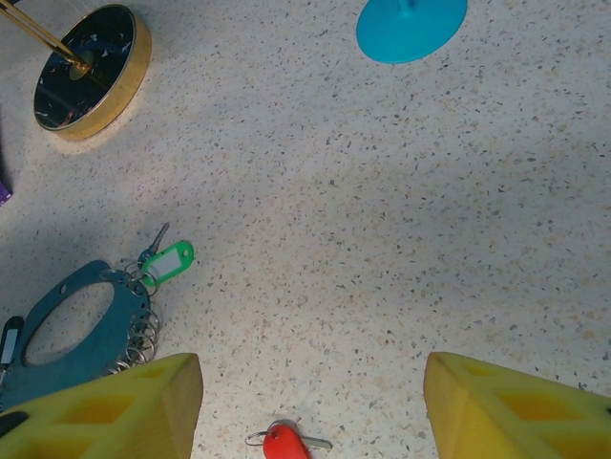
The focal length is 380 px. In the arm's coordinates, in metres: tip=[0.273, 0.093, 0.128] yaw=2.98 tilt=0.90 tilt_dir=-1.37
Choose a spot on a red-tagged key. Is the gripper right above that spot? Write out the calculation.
Red-tagged key: at (284, 442)
Spot straight below the gripper: (405, 372)
Offset right in the image ≈ -0.067 m
Offset up in the image ≈ -0.035 m
Image right, in the arm's axes = (cos(yaw), sin(yaw)) = (cos(2.98), sin(2.98)) = (-0.987, 0.161)
Image up, in the arm's axes = (-sin(yaw), cos(yaw)) = (-0.161, -0.987)
Move = offset right · image right + offset up · image up = -0.067 · (-0.987, 0.161) + (-0.035) · (-0.161, -0.987) = (0.072, 0.024) m
Goal = tip + move = (0.273, 0.093) + (0.072, 0.024) = (0.345, 0.117) m
Distance to move = √(0.072² + 0.024²) = 0.076 m
Lined up (within 0.02 m)? 0.076 ≥ 0.02, so no
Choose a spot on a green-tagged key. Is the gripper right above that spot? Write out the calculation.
Green-tagged key: at (170, 260)
Spot straight below the gripper: (405, 372)
Offset right in the image ≈ -0.168 m
Offset up in the image ≈ 0.082 m
Image right, in the arm's axes = (cos(yaw), sin(yaw)) = (cos(2.98), sin(2.98)) = (-0.987, 0.161)
Image up, in the arm's axes = (-sin(yaw), cos(yaw)) = (-0.161, -0.987)
Move = offset right · image right + offset up · image up = -0.168 · (-0.987, 0.161) + 0.082 · (-0.161, -0.987) = (0.153, -0.108) m
Goal = tip + move = (0.273, 0.093) + (0.153, -0.108) = (0.426, -0.015) m
Distance to move = √(0.153² + (-0.108)²) = 0.187 m
Lined up (within 0.02 m)? 0.187 ≥ 0.02, so no
